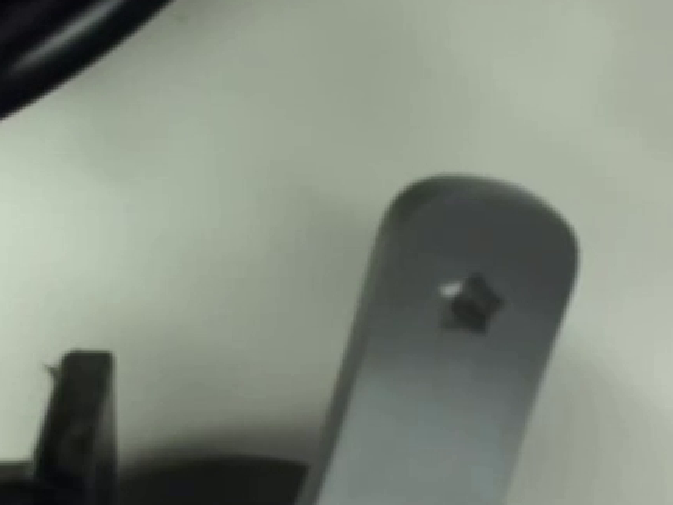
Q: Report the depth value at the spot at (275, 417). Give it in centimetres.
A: 22.1 centimetres or so.
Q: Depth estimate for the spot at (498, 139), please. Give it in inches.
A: It's about 8.1 inches away.
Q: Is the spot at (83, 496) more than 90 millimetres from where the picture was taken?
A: Yep
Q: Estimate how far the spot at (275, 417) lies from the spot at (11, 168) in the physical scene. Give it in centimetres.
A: I'd say 7.0 centimetres.
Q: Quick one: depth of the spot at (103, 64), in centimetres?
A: The depth is 18.9 centimetres.
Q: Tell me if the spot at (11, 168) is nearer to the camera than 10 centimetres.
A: Nope
